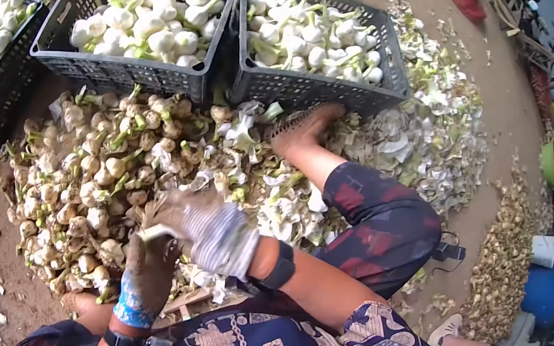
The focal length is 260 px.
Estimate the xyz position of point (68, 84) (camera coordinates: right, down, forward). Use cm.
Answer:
(-57.0, -26.7, 50.7)

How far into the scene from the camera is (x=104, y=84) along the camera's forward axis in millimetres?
533

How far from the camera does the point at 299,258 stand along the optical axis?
319mm

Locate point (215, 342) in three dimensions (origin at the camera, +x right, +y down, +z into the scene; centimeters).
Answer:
(-6.9, 21.0, 25.9)

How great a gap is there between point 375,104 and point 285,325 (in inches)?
23.74

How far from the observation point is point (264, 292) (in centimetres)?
31.7

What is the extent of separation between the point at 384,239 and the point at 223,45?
62.2 cm

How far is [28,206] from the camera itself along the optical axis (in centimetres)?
40.9

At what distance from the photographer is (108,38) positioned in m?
0.416

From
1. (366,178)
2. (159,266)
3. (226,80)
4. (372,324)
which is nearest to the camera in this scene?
(372,324)

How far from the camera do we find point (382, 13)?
0.596 meters

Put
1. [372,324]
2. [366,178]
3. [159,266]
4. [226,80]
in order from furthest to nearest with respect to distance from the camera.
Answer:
[226,80] → [366,178] → [159,266] → [372,324]

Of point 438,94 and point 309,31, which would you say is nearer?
point 309,31

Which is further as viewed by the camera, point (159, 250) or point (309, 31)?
point (309, 31)

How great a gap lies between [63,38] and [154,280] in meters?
0.631

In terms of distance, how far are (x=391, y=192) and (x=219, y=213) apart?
318 mm

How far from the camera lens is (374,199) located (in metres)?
0.452

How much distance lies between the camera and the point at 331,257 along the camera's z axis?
0.433 metres

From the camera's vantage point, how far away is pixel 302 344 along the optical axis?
242 mm

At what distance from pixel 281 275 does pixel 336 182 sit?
27.6 cm

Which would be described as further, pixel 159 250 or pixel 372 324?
pixel 159 250

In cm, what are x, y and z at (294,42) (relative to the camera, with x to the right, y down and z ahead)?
(4.6, -28.0, 50.0)

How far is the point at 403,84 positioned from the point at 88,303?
39.33 inches
